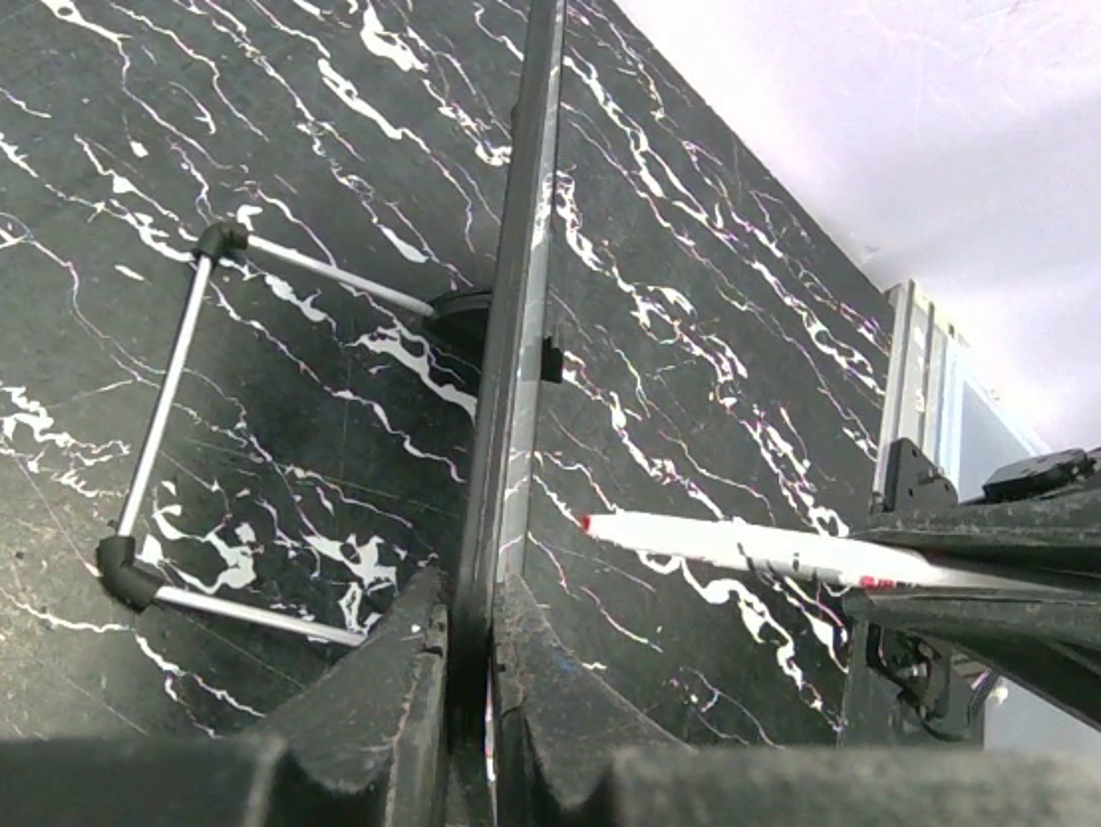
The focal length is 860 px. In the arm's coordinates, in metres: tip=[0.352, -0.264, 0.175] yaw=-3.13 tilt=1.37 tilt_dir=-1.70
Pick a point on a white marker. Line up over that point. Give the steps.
White marker: at (815, 557)
Going straight down, the gripper lands at: (178, 727)
Gap right in the picture ≈ 0.079 m
Gap up in the picture ≈ 0.017 m
Picture right, in the arm's axes = (cos(yaw), sin(yaw)) = (cos(-3.13), sin(-3.13)) = (-1.000, -0.012)
Picture up, in the arm's axes = (-sin(yaw), cos(yaw)) = (0.012, -1.000)
Move = gap right * picture right + gap up * picture up = 0.079 * (-1.000, -0.012) + 0.017 * (0.012, -1.000) = (-0.079, -0.018) m
Target = tip + move = (0.352, -0.264) + (-0.079, -0.018) = (0.273, -0.282) m
Distance to move = sqrt((-0.079)^2 + (-0.018)^2) = 0.081 m
Lined up to begin with (within 0.02 m)? 0.081 >= 0.02, so no
